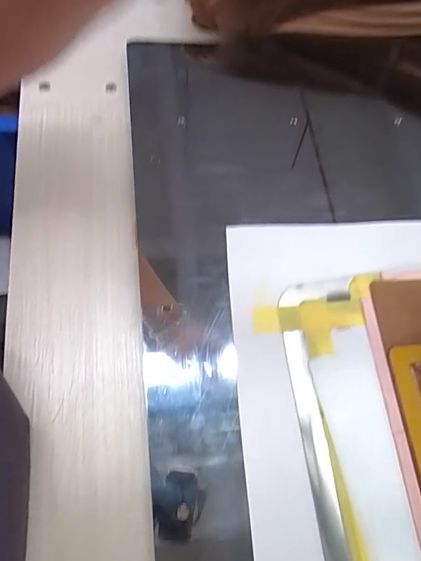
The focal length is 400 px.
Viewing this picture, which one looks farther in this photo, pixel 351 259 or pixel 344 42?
pixel 344 42

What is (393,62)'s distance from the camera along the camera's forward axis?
509 mm

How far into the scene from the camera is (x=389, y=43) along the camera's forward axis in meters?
0.494

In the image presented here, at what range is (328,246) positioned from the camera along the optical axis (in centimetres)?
40.5

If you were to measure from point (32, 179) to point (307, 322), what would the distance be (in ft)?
0.977

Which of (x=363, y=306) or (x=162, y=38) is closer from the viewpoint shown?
(x=363, y=306)

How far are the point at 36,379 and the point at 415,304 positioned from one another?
328 millimetres

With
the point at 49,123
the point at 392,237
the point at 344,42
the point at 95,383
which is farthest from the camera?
the point at 344,42

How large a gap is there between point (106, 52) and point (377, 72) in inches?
12.65

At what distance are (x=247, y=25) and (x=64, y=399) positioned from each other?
0.462 meters

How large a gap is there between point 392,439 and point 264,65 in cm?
47.3

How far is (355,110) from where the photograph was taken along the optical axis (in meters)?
0.592

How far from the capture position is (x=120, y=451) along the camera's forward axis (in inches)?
11.58

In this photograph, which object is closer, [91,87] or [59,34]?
[59,34]

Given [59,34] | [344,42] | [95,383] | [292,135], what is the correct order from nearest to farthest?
[59,34] < [95,383] < [344,42] < [292,135]

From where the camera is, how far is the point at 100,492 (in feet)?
0.923

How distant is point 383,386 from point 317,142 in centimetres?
46.0

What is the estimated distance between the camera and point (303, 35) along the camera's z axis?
0.511 m

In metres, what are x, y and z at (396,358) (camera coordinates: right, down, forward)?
(0.160, 0.070, 0.326)

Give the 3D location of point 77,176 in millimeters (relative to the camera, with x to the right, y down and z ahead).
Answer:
(-129, -95, 419)

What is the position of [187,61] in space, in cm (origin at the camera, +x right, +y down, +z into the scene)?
(-2.7, -26.4, 55.3)

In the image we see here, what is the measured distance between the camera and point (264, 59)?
1.771ft

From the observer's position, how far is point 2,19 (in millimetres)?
268
